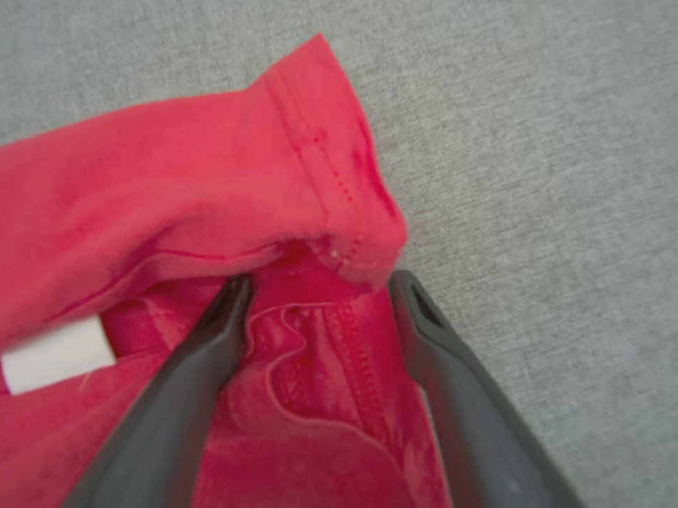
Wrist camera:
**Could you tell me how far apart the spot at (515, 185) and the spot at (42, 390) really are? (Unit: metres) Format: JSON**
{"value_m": 0.142}

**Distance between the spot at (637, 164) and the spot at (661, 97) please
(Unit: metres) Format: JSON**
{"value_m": 0.026}

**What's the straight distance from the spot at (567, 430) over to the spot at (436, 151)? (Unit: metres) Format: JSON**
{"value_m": 0.083}

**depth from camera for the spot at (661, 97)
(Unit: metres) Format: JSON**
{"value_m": 0.111}

